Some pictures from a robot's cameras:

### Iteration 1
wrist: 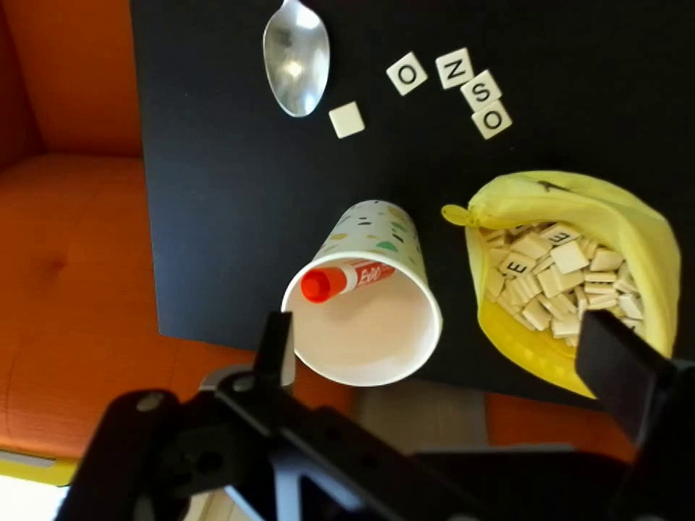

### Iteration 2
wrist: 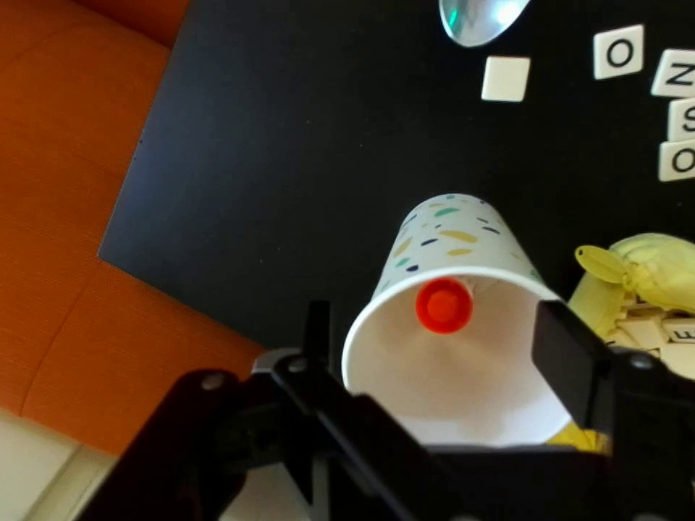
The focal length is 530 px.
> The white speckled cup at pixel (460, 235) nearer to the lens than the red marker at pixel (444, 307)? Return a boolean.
False
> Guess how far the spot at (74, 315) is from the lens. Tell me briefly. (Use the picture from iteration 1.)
I'd say 622 millimeters.
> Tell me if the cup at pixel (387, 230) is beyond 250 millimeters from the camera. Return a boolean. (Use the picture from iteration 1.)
True
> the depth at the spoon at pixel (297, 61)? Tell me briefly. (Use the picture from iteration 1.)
Maybe 321 millimeters.
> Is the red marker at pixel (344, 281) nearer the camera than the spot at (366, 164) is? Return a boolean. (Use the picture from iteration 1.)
True
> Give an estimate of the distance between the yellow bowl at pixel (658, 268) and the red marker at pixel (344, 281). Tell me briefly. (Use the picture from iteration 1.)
Looks like 183 millimeters.
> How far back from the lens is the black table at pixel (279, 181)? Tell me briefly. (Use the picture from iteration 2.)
Depth: 282 millimeters.
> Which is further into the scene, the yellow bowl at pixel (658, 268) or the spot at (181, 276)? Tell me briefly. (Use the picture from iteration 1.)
My answer is the spot at (181, 276).
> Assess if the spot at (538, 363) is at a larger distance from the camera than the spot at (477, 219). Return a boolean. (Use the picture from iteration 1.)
True
